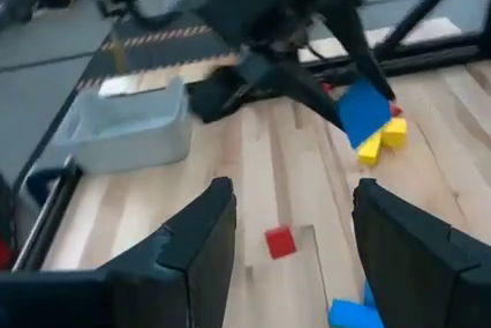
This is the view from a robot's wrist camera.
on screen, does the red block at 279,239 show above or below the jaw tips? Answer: below
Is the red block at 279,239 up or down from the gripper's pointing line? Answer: down
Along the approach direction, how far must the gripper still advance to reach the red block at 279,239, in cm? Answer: 28.0
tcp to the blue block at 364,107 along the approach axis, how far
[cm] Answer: 14.6
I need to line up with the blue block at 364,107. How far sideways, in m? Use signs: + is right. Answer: 0.059
